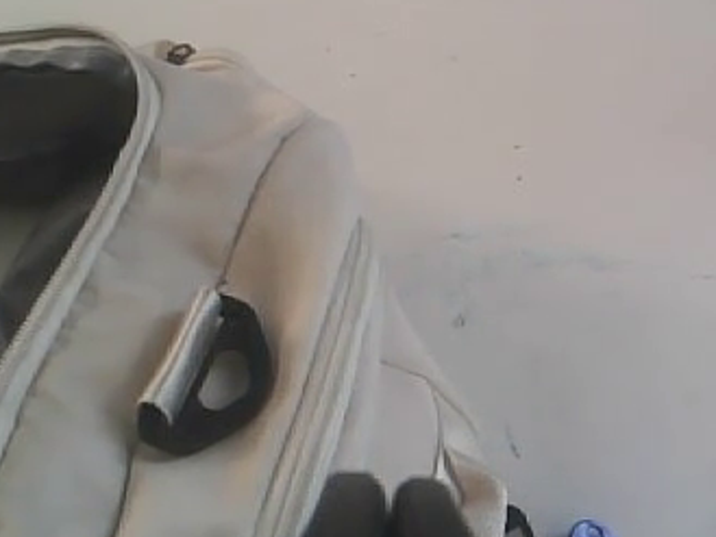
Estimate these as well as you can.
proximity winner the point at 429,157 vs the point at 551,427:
point at 551,427
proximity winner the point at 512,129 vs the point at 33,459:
point at 33,459
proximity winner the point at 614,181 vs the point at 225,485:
point at 225,485
